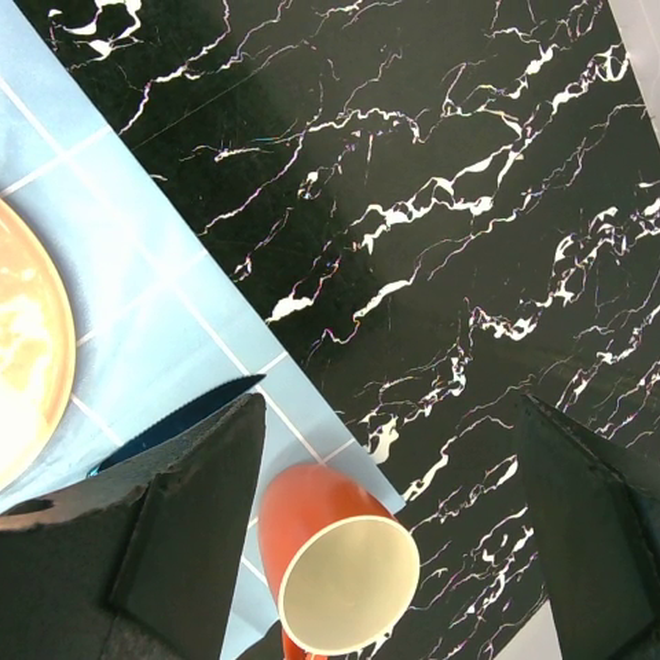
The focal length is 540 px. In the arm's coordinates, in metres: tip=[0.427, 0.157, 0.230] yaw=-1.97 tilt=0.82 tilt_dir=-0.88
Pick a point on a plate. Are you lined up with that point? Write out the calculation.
Plate: at (10, 319)
Going straight down, the gripper lands at: (237, 318)
Offset right in the picture ≈ -0.118 m
Offset up in the picture ≈ 0.008 m
Picture right, in the arm's axes = (cos(yaw), sin(yaw)) = (cos(-1.97), sin(-1.97)) = (-0.389, -0.921)
Picture up, in the arm's axes = (-sin(yaw), cos(yaw)) = (0.921, -0.389)
Move = offset right × picture right + offset up × picture up = -0.118 × (-0.389, -0.921) + 0.008 × (0.921, -0.389) = (0.053, 0.106) m
Goal = tip + move = (0.427, 0.157) + (0.053, 0.106) = (0.480, 0.263) m
Length of the move = √(0.053² + 0.106²) = 0.119 m
Lined up (within 0.02 m)? 0.119 ≥ 0.02, so no
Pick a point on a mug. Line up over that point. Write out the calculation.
Mug: at (340, 560)
Going straight down, the gripper lands at: (237, 318)
Offset right in the picture ≈ 0.047 m
Offset up in the picture ≈ -0.154 m
Picture right, in the arm's axes = (cos(yaw), sin(yaw)) = (cos(-1.97), sin(-1.97)) = (-0.389, -0.921)
Picture up, in the arm's axes = (-sin(yaw), cos(yaw)) = (0.921, -0.389)
Move = offset right × picture right + offset up × picture up = 0.047 × (-0.389, -0.921) + (-0.154) × (0.921, -0.389) = (-0.160, 0.017) m
Goal = tip + move = (0.427, 0.157) + (-0.160, 0.017) = (0.267, 0.174) m
Length of the move = √((-0.160)² + 0.017²) = 0.161 m
Lined up to begin with (within 0.02 m)? 0.161 ≥ 0.02, so no
